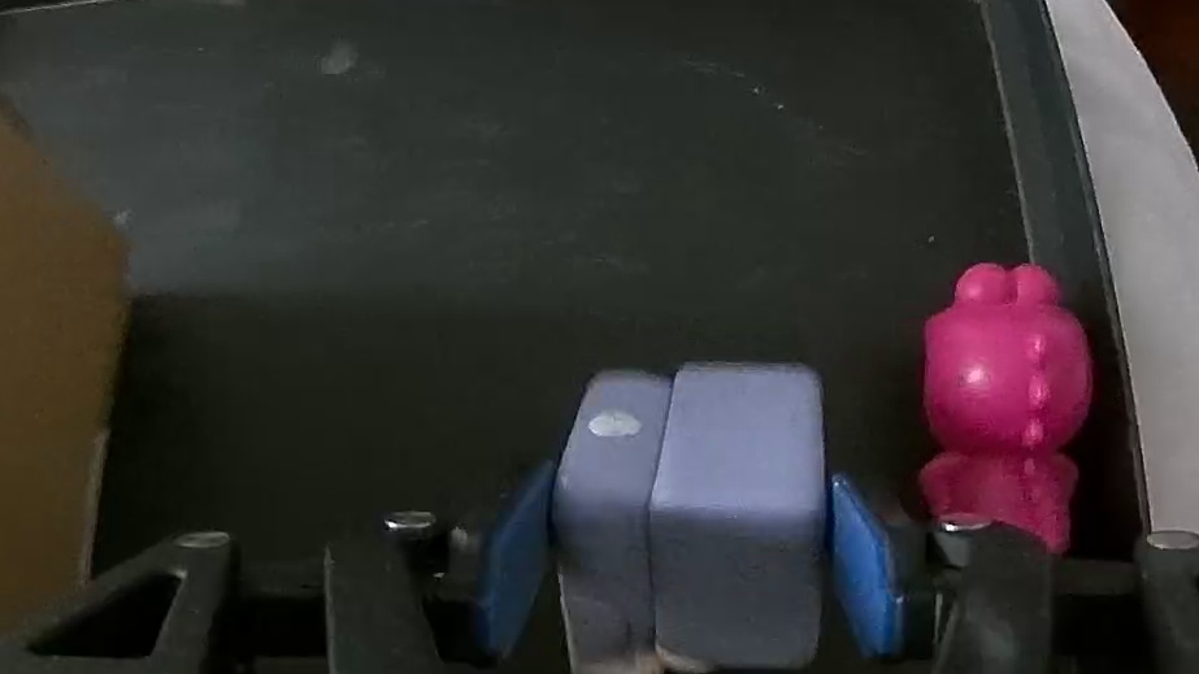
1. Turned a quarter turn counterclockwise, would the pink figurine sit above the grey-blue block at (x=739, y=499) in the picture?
Yes.
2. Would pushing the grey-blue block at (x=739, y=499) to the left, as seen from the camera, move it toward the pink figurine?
No.
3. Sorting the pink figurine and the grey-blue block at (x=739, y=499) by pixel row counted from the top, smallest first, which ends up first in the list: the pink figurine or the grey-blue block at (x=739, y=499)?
The pink figurine.
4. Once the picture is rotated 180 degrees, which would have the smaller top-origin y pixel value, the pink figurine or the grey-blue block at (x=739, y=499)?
The grey-blue block.
